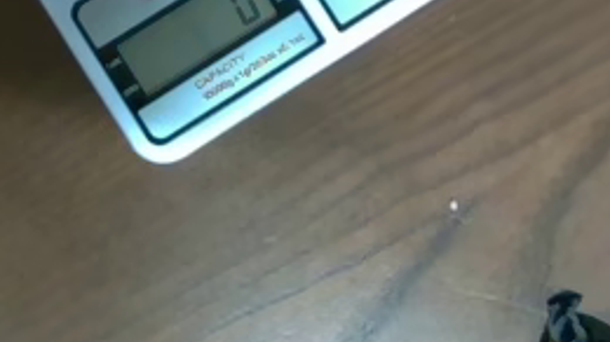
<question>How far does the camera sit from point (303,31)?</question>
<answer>Approx. 10.1 inches</answer>
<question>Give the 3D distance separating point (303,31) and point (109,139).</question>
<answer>Approx. 3.0 inches</answer>
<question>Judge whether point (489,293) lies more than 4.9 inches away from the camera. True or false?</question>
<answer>True</answer>
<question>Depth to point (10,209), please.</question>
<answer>Approx. 10.0 inches</answer>
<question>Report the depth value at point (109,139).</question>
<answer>Approx. 10.3 inches</answer>
